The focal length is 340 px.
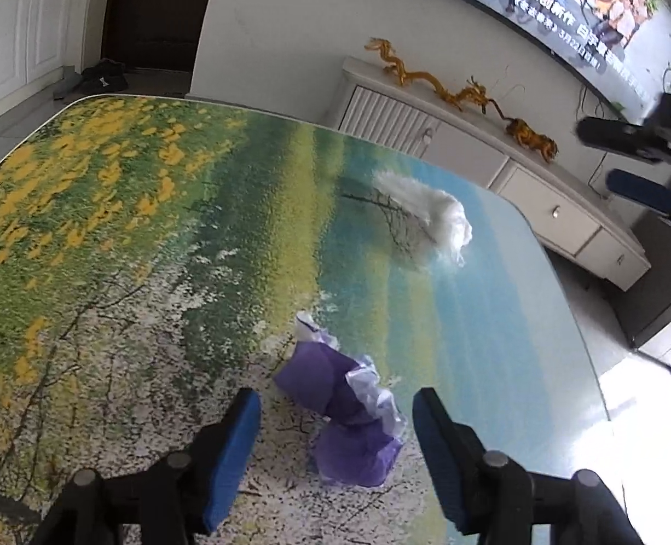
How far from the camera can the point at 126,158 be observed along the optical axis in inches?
8.82

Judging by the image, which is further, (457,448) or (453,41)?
(453,41)

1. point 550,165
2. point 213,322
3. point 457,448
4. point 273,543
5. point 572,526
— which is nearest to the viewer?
point 572,526

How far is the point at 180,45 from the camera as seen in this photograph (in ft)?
4.850

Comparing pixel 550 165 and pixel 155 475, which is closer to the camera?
pixel 155 475

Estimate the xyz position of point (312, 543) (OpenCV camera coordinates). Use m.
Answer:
(-0.010, 0.107, 0.102)

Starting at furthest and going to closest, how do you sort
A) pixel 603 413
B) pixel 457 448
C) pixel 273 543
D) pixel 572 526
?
1. pixel 603 413
2. pixel 273 543
3. pixel 457 448
4. pixel 572 526

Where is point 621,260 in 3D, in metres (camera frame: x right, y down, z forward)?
(1.439, -0.105, 1.242)

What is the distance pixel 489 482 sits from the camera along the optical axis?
0.208 ft

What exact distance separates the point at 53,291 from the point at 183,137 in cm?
18.5

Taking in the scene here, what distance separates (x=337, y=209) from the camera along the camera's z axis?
25.4cm

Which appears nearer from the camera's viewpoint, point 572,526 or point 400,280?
point 572,526

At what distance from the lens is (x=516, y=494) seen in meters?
0.054

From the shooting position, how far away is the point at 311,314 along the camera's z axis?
0.180 meters

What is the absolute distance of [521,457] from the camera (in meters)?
0.156

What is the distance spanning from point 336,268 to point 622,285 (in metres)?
1.955

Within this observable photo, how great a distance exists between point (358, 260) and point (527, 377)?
0.480 ft

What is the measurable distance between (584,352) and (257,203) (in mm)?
314

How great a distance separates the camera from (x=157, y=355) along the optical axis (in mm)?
136

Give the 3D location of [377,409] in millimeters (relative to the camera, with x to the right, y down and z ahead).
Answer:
(16, 52, 119)

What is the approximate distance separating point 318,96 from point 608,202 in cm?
151.7

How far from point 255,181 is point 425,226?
142 millimetres

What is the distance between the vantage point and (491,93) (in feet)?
3.628
